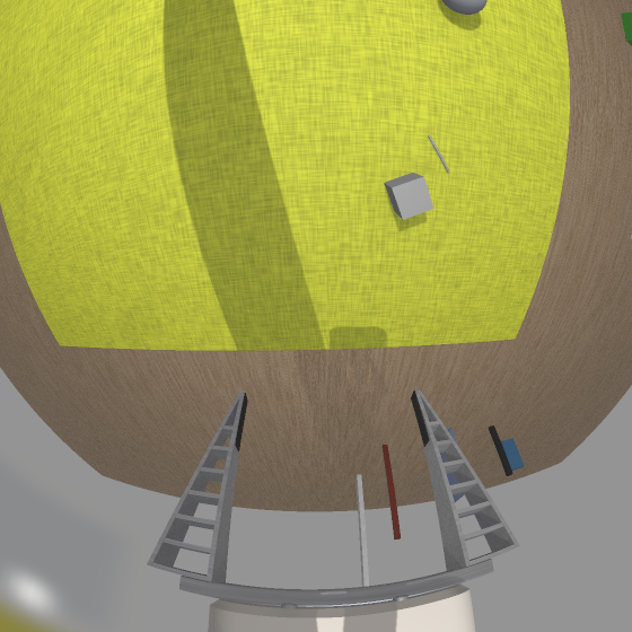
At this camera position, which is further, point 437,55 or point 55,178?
point 55,178

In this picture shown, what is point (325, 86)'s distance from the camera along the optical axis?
0.194 metres

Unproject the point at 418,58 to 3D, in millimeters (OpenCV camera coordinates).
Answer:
(96, -243, 170)

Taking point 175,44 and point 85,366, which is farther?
point 85,366

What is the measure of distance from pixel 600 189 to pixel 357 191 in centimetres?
185.4

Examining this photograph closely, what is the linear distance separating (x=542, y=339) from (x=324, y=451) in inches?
79.23

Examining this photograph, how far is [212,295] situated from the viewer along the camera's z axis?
326 mm

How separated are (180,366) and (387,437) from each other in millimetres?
1720

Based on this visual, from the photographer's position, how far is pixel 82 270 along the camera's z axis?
299 mm

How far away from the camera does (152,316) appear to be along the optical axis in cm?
34.5

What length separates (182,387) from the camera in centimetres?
180.6

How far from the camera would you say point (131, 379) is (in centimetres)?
179.5

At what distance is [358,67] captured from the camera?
181 millimetres

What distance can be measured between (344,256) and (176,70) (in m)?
0.273

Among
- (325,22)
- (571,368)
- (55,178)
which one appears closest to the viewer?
(325,22)

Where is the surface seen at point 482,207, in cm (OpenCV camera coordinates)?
(18.5, -12.1, 25.5)

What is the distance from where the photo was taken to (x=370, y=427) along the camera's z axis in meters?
2.043

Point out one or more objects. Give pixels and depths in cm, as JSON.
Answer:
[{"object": "block", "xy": [409, 195], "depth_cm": 22.5}]
